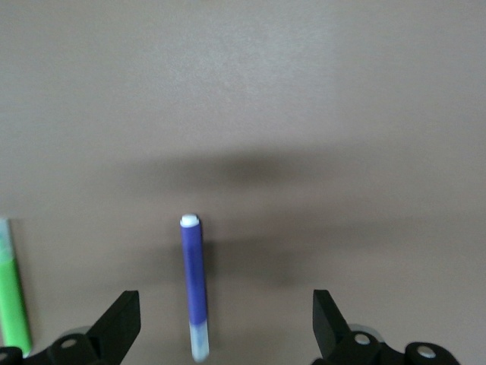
1. Which direction, right or left, do you sweep the green pen at [14, 292] to get it closer to the gripper, as the camera sees it?
right
2. Reading the photo left to right like a line of English text, do you come to the green pen at [14, 292] after or before the photo's centre?
before
